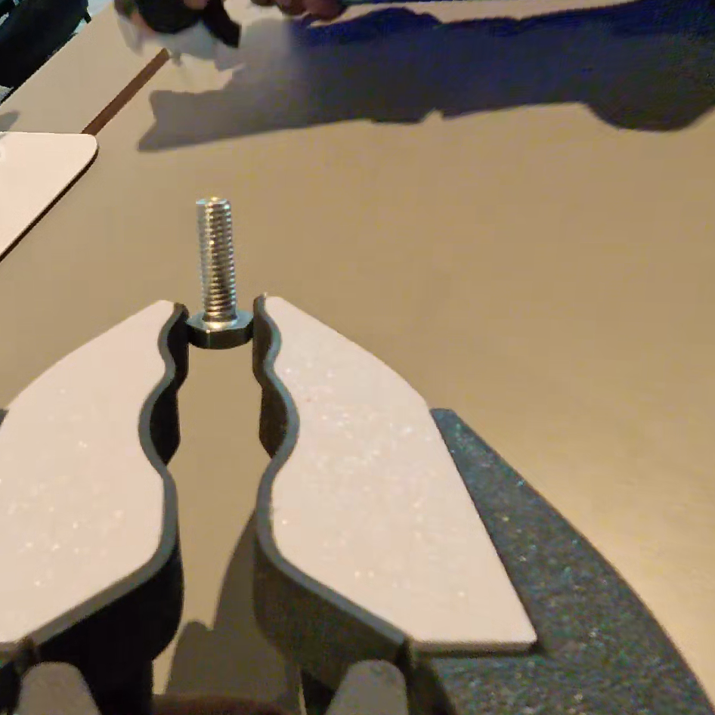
(1) How much farther from the camera is the spot at x=230, y=193 than the spot at x=562, y=539?
(A) 0.21 m
(B) 1.01 m
(C) 0.46 m
(D) 2.21 m
Solution: (A) 0.21 m
(2) How much further away from here is the spot at x=658, y=317 than the spot at x=461, y=567?
(A) 0.03 m
(B) 0.06 m
(C) 0.24 m
(D) 0.12 m
Solution: (D) 0.12 m
(3) Which one is less deep in the scene, the spot at x=304, y=51 or the spot at x=360, y=191?
(A) the spot at x=360, y=191
(B) the spot at x=304, y=51
Solution: (A) the spot at x=360, y=191
(4) i need the depth for the spot at x=45, y=405
(A) 0.05 m
(B) 0.09 m
Solution: (B) 0.09 m
(5) How far would I have to move to get from the spot at x=45, y=405 to the spot at x=360, y=191 in a straight line?
(A) 0.11 m
(B) 0.20 m
Solution: (B) 0.20 m
